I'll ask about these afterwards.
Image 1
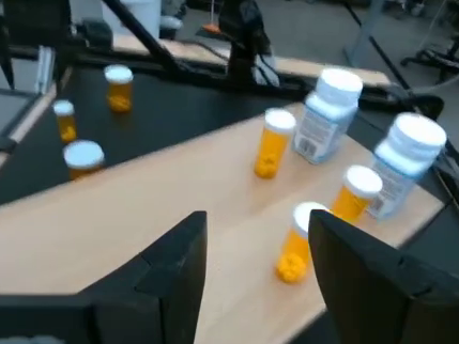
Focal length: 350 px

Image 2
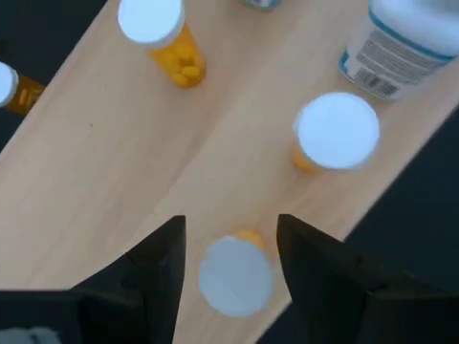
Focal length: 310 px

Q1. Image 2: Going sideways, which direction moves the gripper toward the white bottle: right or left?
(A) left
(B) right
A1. (B) right

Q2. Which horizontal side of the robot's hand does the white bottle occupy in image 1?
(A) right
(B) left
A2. (A) right

